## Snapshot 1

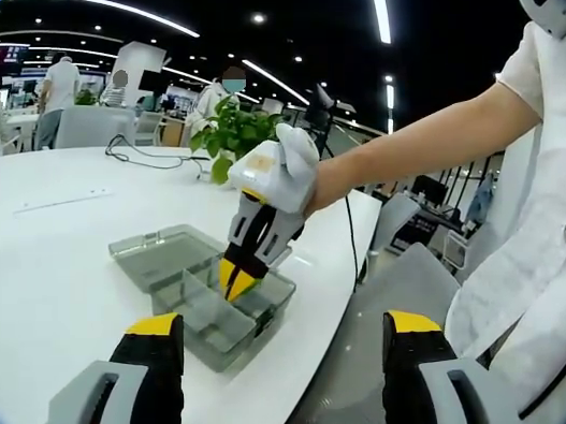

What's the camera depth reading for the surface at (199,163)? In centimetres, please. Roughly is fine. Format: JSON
{"estimate_cm": 98}
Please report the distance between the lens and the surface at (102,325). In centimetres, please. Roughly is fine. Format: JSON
{"estimate_cm": 17}
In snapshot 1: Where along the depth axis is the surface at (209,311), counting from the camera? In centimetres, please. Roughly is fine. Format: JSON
{"estimate_cm": 25}
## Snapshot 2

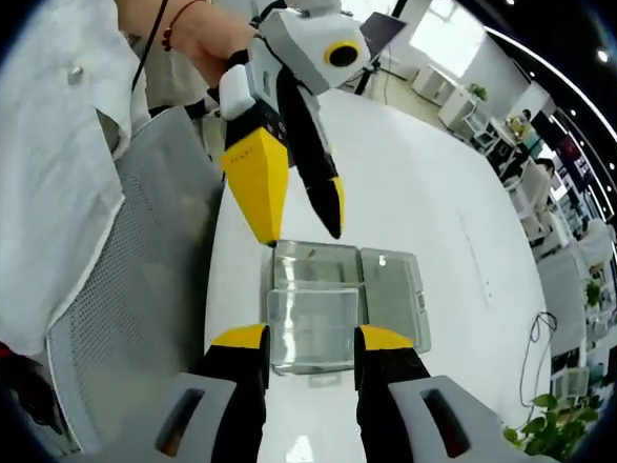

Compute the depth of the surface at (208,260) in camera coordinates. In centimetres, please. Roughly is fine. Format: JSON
{"estimate_cm": 30}
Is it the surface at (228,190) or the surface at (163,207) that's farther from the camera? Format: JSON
{"estimate": "surface at (228,190)"}
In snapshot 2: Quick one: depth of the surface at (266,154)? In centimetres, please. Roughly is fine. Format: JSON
{"estimate_cm": 8}
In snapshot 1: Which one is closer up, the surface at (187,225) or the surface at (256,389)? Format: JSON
{"estimate": "surface at (256,389)"}
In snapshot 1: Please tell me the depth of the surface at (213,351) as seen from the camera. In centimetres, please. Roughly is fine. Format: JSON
{"estimate_cm": 17}
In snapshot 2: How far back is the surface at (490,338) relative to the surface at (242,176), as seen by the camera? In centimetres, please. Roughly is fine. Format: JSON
{"estimate_cm": 26}
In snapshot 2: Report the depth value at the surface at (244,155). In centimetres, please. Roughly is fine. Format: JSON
{"estimate_cm": 8}
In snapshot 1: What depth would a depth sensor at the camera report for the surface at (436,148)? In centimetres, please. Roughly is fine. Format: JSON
{"estimate_cm": 22}
